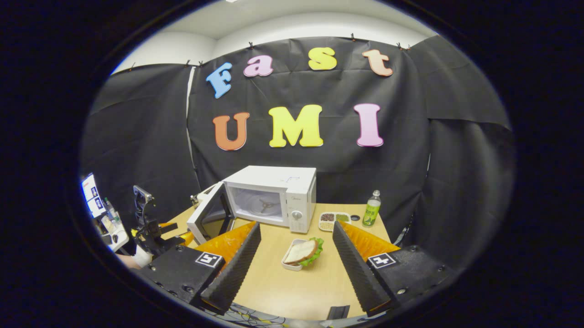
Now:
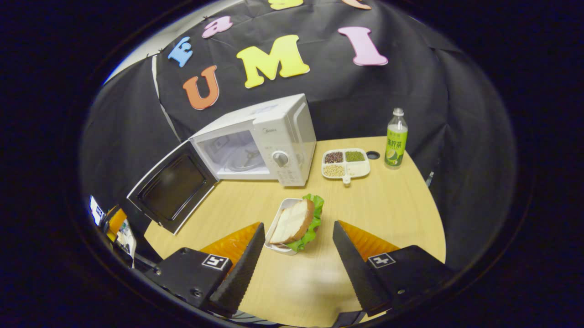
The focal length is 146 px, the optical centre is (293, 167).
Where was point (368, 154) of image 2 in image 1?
[352, 217]
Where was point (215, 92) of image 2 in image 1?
[241, 139]
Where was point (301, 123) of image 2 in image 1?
[312, 192]
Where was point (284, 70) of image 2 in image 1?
[303, 140]
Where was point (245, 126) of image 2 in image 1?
[277, 190]
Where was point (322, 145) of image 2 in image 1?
[320, 207]
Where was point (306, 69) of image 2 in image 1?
[320, 143]
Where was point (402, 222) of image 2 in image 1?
hidden
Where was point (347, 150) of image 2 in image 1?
[338, 213]
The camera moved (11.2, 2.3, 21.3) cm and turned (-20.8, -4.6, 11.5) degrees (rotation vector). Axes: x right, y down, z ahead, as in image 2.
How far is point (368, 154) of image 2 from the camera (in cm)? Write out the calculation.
Match in image 1: (352, 217)
Lens distortion: too large to triangulate
Depth ≈ 53.7 cm
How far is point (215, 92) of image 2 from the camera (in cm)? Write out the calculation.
Match in image 1: (241, 139)
Lens distortion: too large to triangulate
Depth ≈ 71.5 cm
